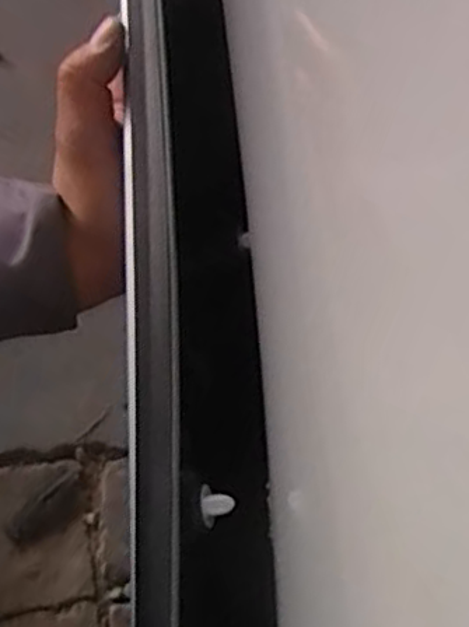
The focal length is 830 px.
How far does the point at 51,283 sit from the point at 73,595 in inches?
14.97

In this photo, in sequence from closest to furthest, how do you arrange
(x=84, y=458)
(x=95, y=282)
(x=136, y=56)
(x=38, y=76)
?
1. (x=136, y=56)
2. (x=95, y=282)
3. (x=84, y=458)
4. (x=38, y=76)

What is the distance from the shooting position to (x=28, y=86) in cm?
85.0

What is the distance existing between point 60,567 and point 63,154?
0.43 metres

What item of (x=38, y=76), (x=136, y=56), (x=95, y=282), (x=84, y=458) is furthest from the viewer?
(x=38, y=76)

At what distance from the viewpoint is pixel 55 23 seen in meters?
0.88

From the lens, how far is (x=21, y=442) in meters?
0.72

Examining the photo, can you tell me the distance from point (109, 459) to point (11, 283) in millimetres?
361

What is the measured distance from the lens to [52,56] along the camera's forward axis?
86.3 centimetres

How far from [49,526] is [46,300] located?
356 millimetres

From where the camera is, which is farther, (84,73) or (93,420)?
(93,420)

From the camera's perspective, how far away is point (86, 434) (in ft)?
2.38

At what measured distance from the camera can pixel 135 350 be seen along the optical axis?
0.32m

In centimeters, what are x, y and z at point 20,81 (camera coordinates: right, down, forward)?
(-21.9, -23.6, 84.9)

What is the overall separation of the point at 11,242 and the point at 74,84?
0.08 metres

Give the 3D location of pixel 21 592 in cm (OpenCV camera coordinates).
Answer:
(-17.7, 23.1, 67.5)

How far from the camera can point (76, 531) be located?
0.70 metres

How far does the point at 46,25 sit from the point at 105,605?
1.921 ft

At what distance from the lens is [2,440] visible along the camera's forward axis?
0.72 meters

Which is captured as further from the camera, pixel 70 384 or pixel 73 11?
pixel 73 11

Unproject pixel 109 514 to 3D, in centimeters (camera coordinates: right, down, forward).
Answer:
(-10.8, 17.3, 70.5)

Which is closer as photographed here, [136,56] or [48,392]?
[136,56]

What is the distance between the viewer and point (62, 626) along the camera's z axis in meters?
0.67
